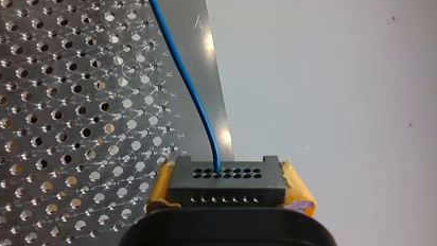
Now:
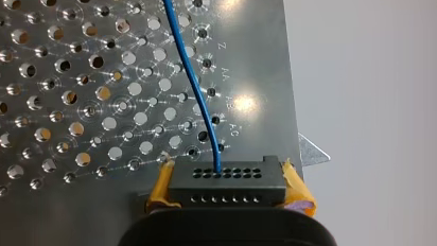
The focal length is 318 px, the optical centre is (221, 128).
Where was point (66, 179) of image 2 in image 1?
[68, 241]
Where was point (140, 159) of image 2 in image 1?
[122, 222]
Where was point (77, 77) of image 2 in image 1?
[77, 166]
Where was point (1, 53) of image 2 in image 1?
[23, 153]
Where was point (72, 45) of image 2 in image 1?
[73, 144]
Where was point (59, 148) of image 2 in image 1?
[64, 218]
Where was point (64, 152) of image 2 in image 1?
[67, 220]
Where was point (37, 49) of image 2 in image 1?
[49, 149]
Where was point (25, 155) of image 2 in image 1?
[39, 225]
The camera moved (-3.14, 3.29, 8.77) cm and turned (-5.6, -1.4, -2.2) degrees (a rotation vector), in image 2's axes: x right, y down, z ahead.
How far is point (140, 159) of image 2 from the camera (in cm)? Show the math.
Match in image 1: (122, 222)
Lens distortion: small
Without the rotation = (122, 222) rotated by (5.6, 1.4, 2.2) degrees = (130, 185)
Disparity in y = 185 − 159 = 26 px
Pixels from centre = 185 − 128 = 57 px
Depth = (focal length × move down − pixels from centre × move ahead) / disparity = (318 × 3.29 − 57 × 8.77) / 26 = (1046.22 − 499.89) / 26 = 546.33 / 26 = 21.0 cm
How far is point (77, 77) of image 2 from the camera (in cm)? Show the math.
Match in image 1: (77, 166)
Lens distortion: small
Without the rotation = (77, 166) rotated by (5.6, 1.4, 2.2) degrees = (86, 129)
Disparity in y = 129 − 77 = 52 px
Pixels from centre = 129 − 128 = 1 px
Depth = (focal length × move down − pixels from centre × move ahead) / disparity = (318 × 3.29 − 1 × 8.77) / 52 = (1046.22 − 8.77) / 52 = 1037.45 / 52 = 20.0 cm
